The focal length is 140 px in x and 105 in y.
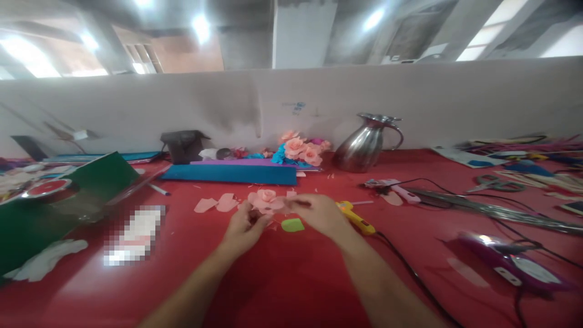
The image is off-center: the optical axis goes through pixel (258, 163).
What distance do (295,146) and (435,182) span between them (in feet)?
1.63

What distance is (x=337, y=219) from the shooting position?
0.22 meters

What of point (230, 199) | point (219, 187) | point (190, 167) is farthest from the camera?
point (190, 167)

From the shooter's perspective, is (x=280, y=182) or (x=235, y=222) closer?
(x=235, y=222)

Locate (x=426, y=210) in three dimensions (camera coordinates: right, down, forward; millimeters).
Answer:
(446, 166, 380)

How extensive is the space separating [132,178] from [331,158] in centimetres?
77.0

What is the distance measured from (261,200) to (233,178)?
0.894 feet

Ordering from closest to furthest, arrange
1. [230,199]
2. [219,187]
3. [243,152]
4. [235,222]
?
[235,222]
[230,199]
[219,187]
[243,152]

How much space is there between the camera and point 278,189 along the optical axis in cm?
45.9

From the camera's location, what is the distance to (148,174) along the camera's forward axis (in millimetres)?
569

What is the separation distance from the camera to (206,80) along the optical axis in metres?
0.51

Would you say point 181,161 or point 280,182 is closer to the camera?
point 280,182

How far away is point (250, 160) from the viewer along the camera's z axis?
0.60 metres

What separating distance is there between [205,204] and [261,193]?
9.27 inches

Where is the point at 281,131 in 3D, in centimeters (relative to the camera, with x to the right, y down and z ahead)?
(9.2, -17.6, 58.8)

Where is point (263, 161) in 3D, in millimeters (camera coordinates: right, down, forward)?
(18, -13, 584)

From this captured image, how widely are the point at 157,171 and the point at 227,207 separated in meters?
0.40

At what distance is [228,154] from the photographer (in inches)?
24.88

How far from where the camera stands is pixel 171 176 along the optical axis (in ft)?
1.76

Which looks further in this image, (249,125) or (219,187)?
(249,125)

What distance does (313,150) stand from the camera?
0.47m

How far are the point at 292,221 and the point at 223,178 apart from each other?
290mm

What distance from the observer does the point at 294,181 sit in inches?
19.31
